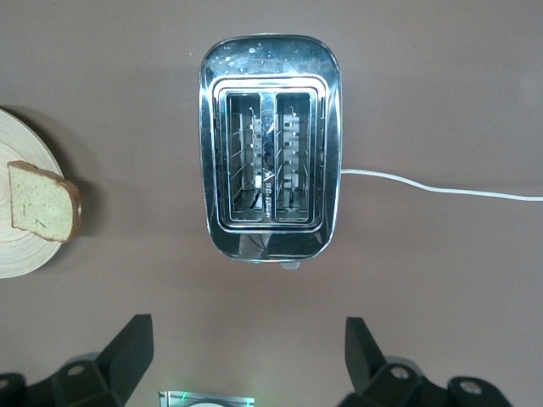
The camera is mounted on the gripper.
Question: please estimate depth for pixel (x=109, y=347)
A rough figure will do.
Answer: about 12 cm

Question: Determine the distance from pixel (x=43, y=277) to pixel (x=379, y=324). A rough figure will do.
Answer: about 64 cm

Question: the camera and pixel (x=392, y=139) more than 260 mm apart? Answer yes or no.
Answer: yes

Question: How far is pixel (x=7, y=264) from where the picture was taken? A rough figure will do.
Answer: about 58 cm

